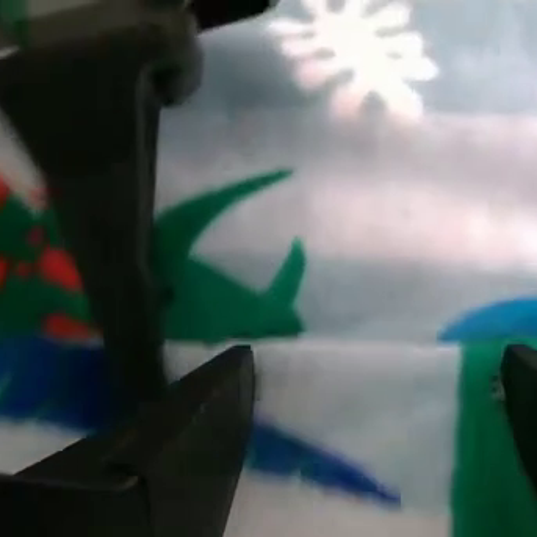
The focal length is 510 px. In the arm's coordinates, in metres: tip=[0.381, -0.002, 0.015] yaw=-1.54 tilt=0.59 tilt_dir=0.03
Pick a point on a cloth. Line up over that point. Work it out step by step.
Cloth: at (385, 166)
Spot straight below the gripper: (380, 375)
Error right in the picture ≈ 0.003 m
Error up in the picture ≈ 0.058 m
Picture right, in the arm's axes = (cos(yaw), sin(yaw)) = (cos(-1.54), sin(-1.54)) = (0.031, -1.000)
Picture up, in the arm's axes = (-sin(yaw), cos(yaw)) = (1.000, 0.031)
Move = error right × picture right + error up × picture up = 0.003 × (0.031, -1.000) + 0.058 × (1.000, 0.031) = (0.058, -0.001) m
Goal = tip + move = (0.381, -0.002) + (0.058, -0.001) = (0.439, -0.003) m
Distance to move = √(0.058² + (-0.001)²) = 0.058 m
Lined up to begin with (within 0.02 m)? 0.058 ≥ 0.02, so no
